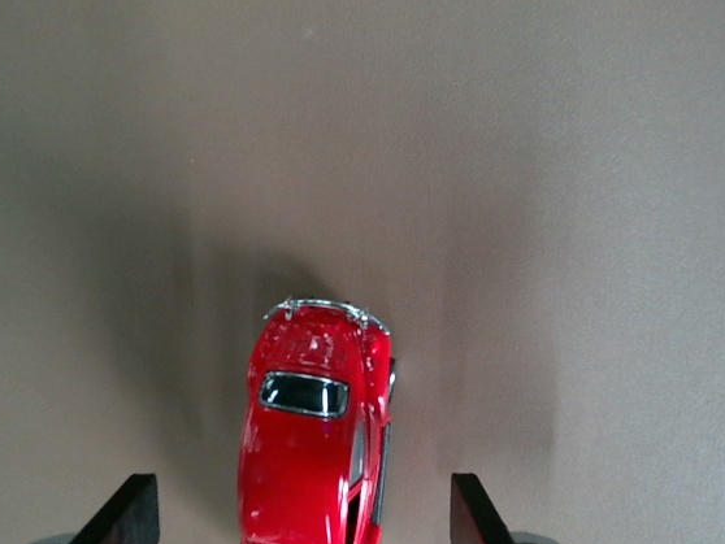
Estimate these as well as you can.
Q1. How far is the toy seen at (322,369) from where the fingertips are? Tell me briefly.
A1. Straight-line range from the fingertips to the toy seen at (322,369): 50 mm.

